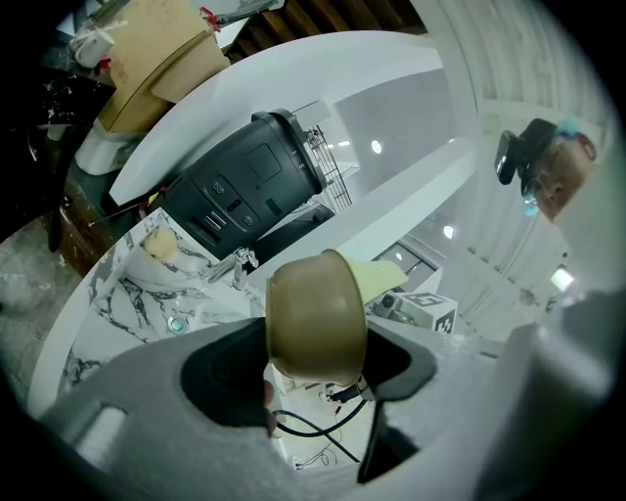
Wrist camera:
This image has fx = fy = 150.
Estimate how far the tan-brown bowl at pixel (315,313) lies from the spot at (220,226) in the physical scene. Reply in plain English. Straight-line distance, the spot at (220,226) to the tan-brown bowl at pixel (315,313): 32.2 inches.
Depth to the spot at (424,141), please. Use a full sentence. The spot at (424,141) appears at a camera distance of 94.0 inches.
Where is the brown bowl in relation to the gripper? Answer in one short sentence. The brown bowl is between the gripper's black jaws.
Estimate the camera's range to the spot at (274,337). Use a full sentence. In camera coordinates, the spot at (274,337) has a depth of 3.6 inches.
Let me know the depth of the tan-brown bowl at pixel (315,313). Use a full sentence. The distance between the lens and the tan-brown bowl at pixel (315,313) is 3.4 inches.
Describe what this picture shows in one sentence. A fisheye view shows a gripper holding a brown bowl, with a large dark container, a marbled surface, cardboard boxes and a person's face around it.
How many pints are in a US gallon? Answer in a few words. Eight pints
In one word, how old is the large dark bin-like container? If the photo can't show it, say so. Unknown
